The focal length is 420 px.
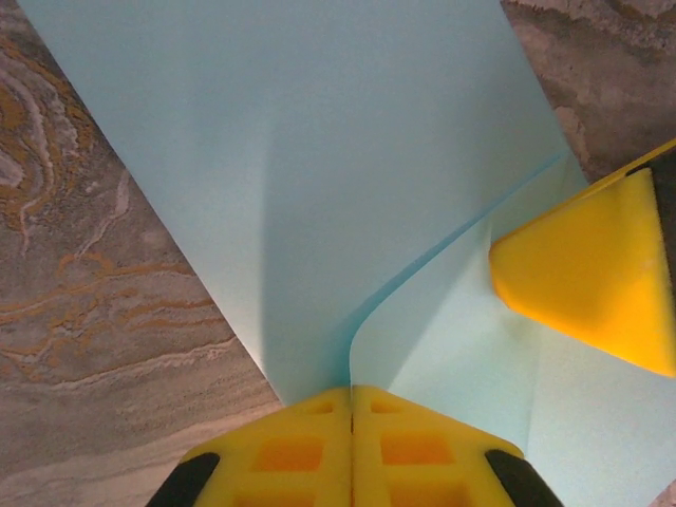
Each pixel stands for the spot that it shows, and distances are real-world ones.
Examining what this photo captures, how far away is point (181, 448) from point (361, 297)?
1.96 inches

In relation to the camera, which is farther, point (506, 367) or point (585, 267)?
point (506, 367)

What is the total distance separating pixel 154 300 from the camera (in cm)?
8.4

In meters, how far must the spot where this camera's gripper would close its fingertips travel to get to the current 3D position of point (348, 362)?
0.010

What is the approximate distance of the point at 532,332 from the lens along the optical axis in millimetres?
108

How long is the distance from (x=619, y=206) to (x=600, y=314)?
2.0 cm

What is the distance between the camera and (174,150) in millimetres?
85

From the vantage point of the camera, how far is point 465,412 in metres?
0.103

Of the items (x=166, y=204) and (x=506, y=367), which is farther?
(x=506, y=367)

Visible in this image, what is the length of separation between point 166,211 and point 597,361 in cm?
11.7

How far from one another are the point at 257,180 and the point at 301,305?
0.095ft

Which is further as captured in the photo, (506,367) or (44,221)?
(506,367)

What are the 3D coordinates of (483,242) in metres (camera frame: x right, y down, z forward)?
(0.035, -0.003, 0.104)

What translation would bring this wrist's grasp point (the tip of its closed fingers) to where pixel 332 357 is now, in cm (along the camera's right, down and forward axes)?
(-0.4, -1.2, 0.1)

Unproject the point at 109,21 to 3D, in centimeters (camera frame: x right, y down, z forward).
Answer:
(-4.7, -4.6, 8.2)

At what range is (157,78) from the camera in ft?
0.276

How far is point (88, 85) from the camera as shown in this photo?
0.081 m

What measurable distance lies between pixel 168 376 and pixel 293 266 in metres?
0.034

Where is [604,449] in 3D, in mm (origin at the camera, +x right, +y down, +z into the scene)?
(74, 55, 116)

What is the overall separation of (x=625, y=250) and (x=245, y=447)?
71 millimetres

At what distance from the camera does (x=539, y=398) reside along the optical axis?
0.358 feet

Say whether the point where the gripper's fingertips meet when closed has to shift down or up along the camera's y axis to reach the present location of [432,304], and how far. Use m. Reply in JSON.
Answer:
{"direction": "up", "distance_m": 0.023}

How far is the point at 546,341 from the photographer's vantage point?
0.358ft

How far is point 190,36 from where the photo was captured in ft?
0.282

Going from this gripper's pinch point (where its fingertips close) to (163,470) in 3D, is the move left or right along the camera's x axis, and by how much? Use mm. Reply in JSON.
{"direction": "left", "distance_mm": 38}
